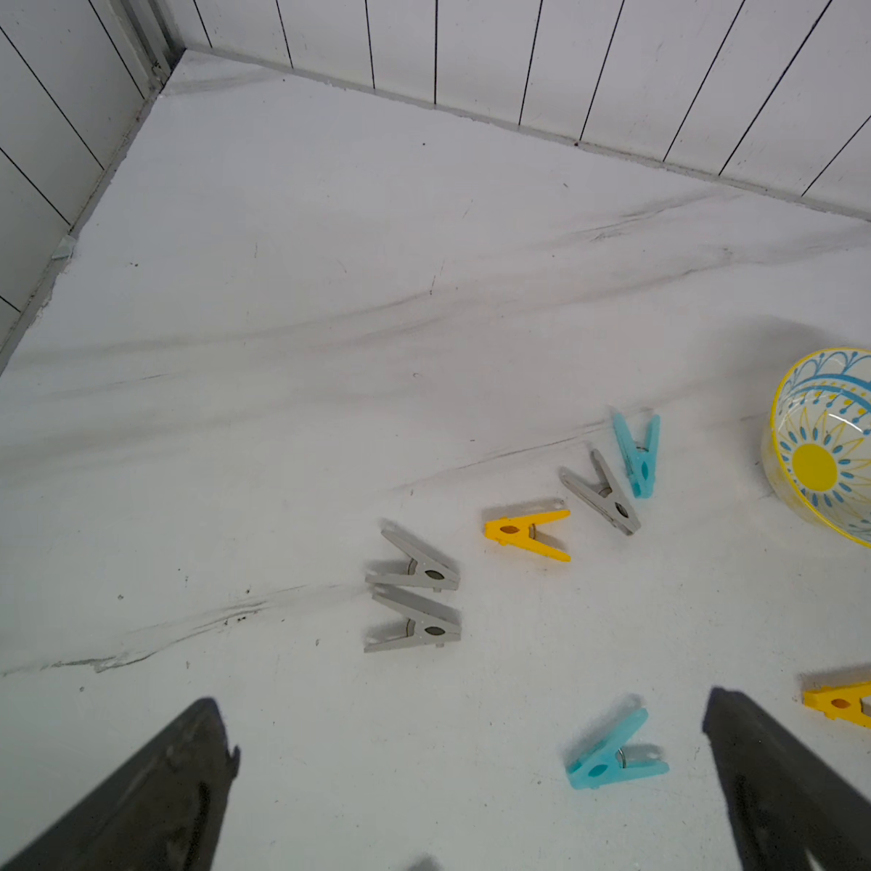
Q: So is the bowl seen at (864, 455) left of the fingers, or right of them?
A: Hmm, right.
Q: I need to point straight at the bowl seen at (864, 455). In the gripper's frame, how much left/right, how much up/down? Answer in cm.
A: To line the gripper up with the bowl seen at (864, 455) in its own frame, it should move 28.0 cm to the right and 7.3 cm down.
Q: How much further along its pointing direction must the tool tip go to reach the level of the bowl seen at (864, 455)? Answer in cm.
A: It's 22.9 cm.
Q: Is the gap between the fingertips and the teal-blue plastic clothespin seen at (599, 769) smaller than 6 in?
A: No
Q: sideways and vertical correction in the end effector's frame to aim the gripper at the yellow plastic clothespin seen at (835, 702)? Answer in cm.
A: You'd move 22.9 cm to the right and 17.7 cm down.
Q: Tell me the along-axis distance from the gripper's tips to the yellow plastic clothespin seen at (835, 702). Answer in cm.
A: 13.1 cm along the approach axis.
